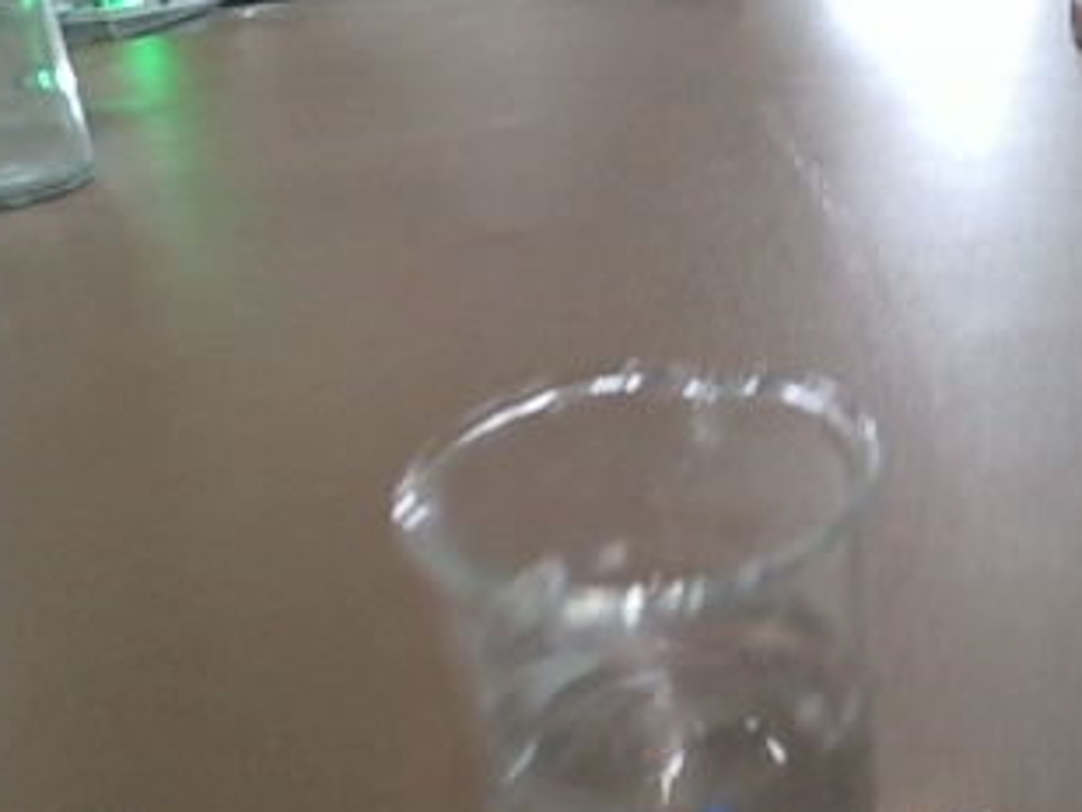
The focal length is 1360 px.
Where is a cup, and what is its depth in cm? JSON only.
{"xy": [632, 540], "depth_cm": 20.4}
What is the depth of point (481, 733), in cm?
16.9
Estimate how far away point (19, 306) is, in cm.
41.6
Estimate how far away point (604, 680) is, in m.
0.157
